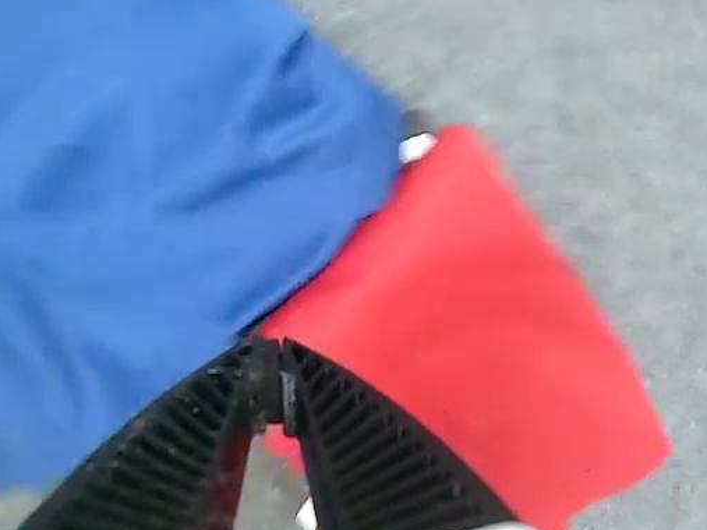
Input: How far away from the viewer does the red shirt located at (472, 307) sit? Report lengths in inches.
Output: About 9.9 inches
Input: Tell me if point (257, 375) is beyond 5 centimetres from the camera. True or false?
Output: True
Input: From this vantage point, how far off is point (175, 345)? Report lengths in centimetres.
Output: About 25.2 centimetres
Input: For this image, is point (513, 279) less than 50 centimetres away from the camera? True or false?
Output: True
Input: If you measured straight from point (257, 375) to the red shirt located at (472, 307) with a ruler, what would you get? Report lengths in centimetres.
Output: About 14.6 centimetres
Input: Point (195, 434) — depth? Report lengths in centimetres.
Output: About 10.3 centimetres
